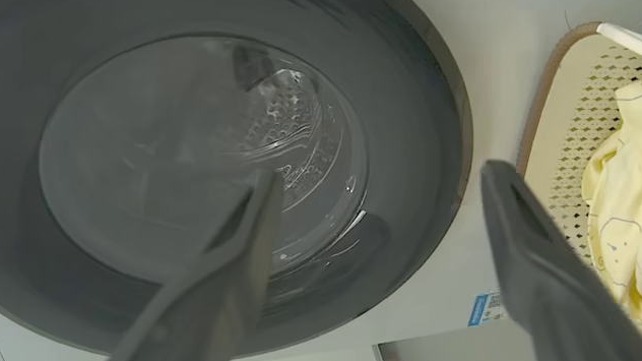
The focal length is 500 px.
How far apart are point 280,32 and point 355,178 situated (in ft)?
0.649

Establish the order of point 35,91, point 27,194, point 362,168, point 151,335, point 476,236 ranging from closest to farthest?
point 151,335 → point 35,91 → point 27,194 → point 362,168 → point 476,236

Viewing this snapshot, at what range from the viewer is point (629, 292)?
0.465 meters

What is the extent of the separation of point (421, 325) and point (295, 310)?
7.80 inches

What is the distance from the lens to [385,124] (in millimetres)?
463

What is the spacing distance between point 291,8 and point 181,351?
346mm

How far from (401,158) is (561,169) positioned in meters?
0.205

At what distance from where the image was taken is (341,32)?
1.304 feet

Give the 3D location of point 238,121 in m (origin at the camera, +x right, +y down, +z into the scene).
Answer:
(-0.088, -0.064, 0.547)

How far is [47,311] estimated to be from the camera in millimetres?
513

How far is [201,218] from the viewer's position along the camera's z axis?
1.951 feet

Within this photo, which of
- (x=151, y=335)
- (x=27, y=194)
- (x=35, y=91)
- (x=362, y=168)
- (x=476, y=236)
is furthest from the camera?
(x=476, y=236)

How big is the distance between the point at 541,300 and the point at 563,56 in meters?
0.454

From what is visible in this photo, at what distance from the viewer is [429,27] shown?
1.295ft

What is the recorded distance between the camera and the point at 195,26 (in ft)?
1.305

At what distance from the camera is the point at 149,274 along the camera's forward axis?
1.861 feet

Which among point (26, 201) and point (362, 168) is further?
point (362, 168)

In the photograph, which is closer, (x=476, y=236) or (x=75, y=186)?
(x=75, y=186)

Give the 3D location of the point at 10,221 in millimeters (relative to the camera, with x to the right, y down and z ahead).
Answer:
(-261, 33, 457)

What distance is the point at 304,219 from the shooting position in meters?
0.601

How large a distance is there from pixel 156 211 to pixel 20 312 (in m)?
0.149

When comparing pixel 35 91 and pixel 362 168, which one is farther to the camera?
pixel 362 168

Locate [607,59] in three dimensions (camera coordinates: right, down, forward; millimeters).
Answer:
(284, -121, 461)
